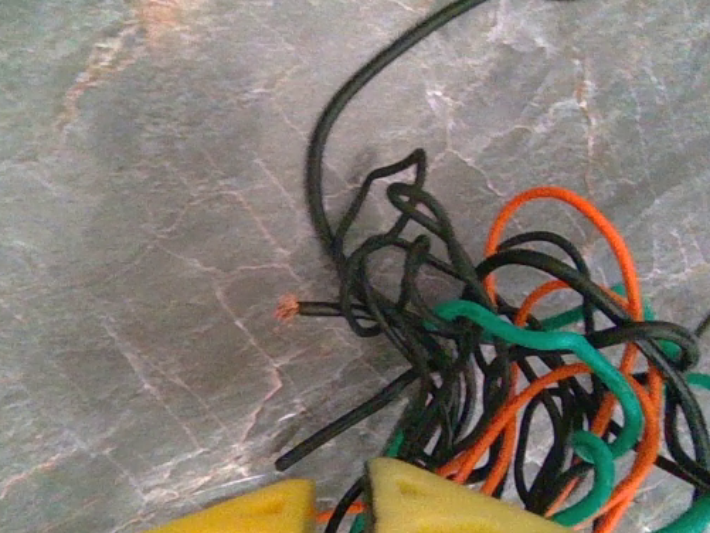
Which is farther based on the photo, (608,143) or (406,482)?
(608,143)

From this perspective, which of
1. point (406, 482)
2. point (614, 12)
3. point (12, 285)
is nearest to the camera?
point (406, 482)

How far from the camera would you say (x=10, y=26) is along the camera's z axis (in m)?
0.087

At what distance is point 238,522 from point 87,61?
0.077m

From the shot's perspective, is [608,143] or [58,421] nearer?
[58,421]

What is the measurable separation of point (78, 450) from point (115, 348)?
0.023 meters

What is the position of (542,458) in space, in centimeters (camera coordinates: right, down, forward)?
(4.7, 4.8, 14.0)

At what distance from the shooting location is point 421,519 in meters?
0.065

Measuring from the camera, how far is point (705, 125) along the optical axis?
0.132 m

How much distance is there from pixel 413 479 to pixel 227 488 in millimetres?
58

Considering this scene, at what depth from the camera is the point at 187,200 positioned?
4.00 inches

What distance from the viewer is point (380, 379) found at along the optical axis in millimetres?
122

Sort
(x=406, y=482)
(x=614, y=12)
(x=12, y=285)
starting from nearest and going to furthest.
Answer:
(x=406, y=482) → (x=12, y=285) → (x=614, y=12)

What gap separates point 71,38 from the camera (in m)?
0.090

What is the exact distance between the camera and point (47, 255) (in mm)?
97

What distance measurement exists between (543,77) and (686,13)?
3.7 cm

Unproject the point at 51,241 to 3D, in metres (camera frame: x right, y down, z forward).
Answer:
(-0.054, -0.004, 0.096)

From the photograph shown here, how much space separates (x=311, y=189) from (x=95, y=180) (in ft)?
0.127

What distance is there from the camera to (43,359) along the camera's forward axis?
100 mm

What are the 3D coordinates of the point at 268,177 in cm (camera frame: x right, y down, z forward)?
(-1.6, -1.7, 10.5)

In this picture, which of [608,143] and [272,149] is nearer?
[272,149]

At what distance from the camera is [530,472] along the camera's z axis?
0.140 m

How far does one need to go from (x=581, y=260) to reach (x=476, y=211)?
0.029 meters
